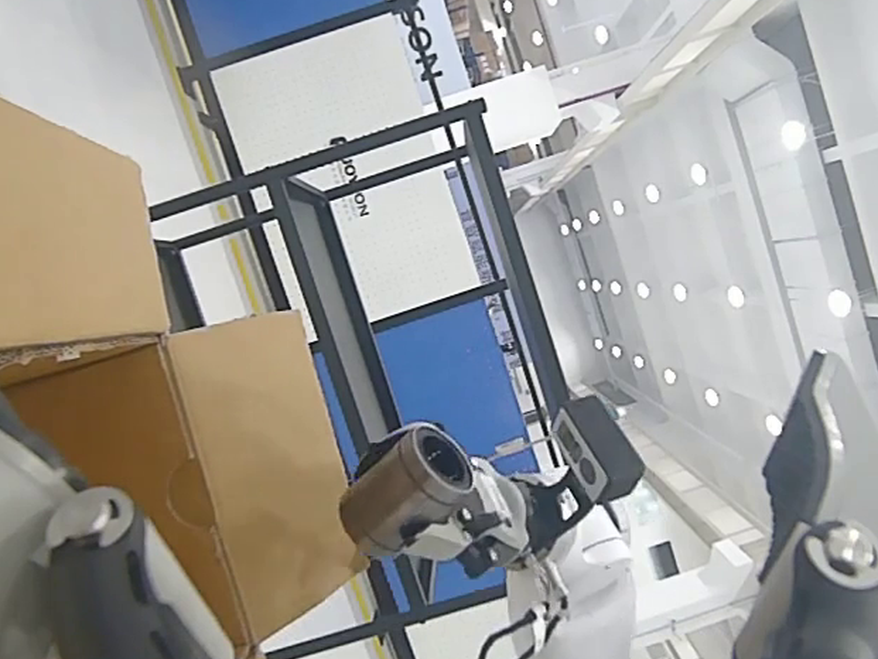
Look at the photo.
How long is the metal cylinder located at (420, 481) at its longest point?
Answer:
About 88 mm, I think.
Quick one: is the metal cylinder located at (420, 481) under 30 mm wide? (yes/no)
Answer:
no
